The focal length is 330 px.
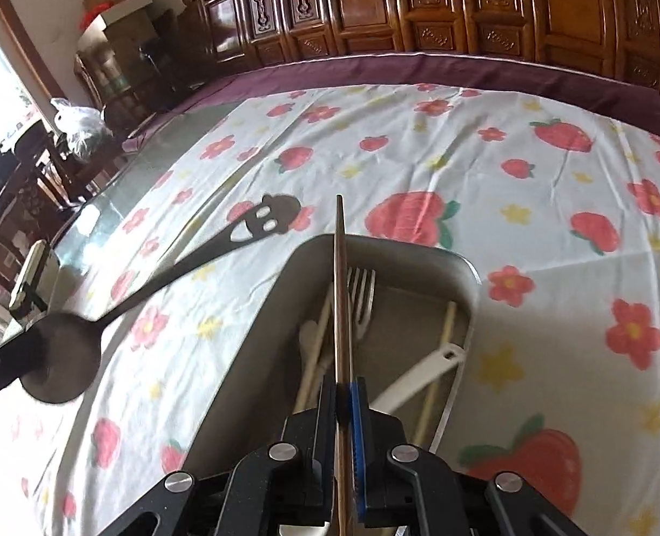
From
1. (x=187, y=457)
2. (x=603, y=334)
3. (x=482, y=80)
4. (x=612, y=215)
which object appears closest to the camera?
(x=187, y=457)

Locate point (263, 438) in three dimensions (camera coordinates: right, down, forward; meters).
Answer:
(-0.046, 0.114, 0.201)

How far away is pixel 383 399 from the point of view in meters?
0.174

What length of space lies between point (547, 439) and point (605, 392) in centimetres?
5.4

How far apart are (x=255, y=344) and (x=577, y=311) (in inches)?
8.85

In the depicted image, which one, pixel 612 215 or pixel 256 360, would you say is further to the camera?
pixel 612 215

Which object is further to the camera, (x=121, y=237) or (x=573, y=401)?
(x=121, y=237)

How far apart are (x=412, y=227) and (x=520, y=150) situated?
172 millimetres

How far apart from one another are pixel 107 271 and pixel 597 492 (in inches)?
22.74

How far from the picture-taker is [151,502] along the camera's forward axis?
0.052m

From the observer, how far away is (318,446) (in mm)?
80

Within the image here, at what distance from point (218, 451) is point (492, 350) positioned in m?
0.187

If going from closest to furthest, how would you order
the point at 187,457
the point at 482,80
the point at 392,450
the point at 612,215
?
1. the point at 392,450
2. the point at 187,457
3. the point at 612,215
4. the point at 482,80

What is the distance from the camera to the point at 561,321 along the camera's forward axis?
0.623 feet

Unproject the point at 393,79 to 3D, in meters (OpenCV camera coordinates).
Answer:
(0.163, -0.514, 0.784)

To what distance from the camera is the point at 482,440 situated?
0.534ft

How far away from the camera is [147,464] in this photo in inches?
8.24

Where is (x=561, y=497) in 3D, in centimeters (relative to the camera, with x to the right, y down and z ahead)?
(13.5, 12.9, 12.3)

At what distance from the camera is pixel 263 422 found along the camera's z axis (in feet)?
0.680

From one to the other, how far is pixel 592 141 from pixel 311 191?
1.169 ft

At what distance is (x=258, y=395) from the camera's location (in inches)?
8.11

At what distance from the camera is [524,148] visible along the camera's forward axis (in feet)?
1.025

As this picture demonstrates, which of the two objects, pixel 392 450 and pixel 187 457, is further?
pixel 187 457
